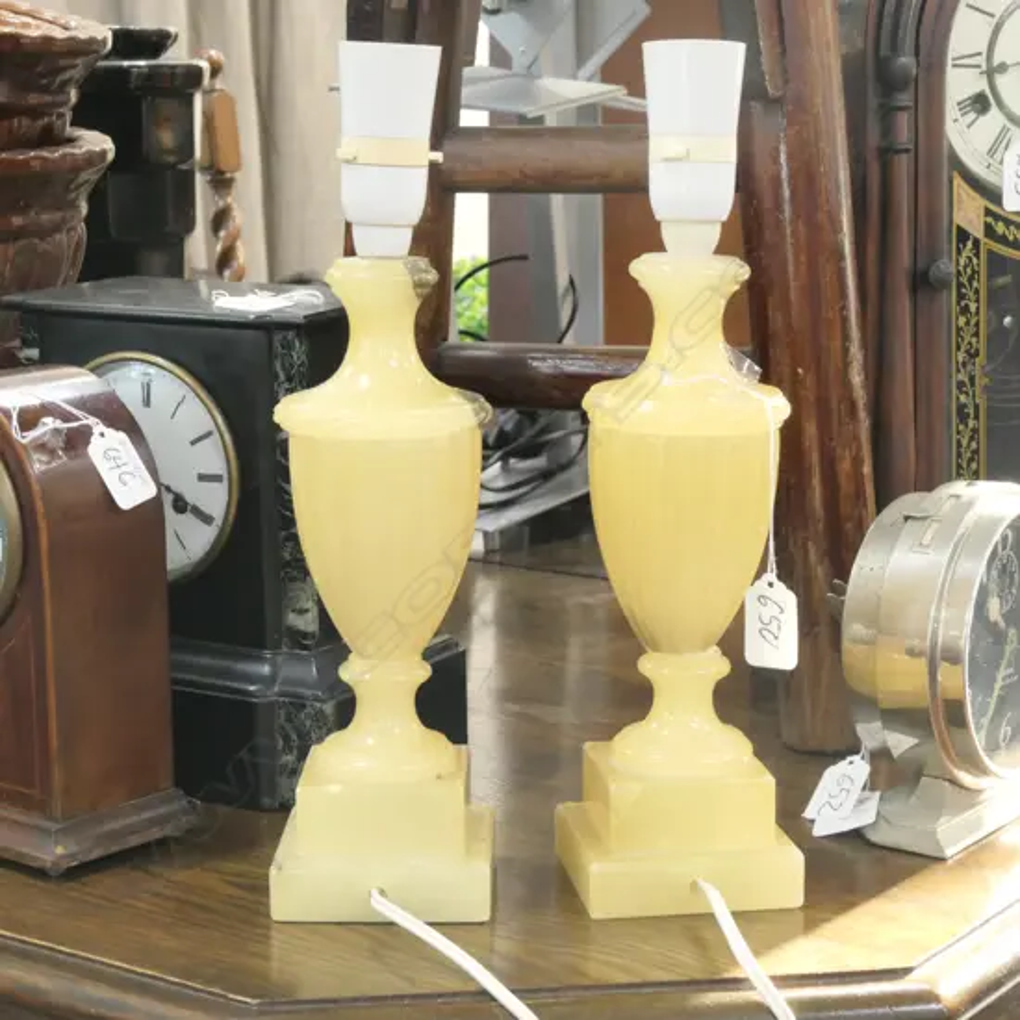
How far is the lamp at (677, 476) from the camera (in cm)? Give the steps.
Opposite edges: (649, 44), (682, 913)
Real size ≈ 39.6 cm
Size in the image = √((682 − 649)² + (913 − 44)²) = 870 px
Focal length ≈ 2980 px
Distance = focal length × real size / size in the image = 2980 × 39.6 / 870 = 135.6 cm
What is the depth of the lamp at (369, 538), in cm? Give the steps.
Opposite edges: (375, 44), (375, 921)
Real size ≈ 39.7 cm
Size in the image = 921 − 44 = 877 px
Distance = focal length × real size / size in the image = 2980 × 39.7 / 877 = 134.9 cm
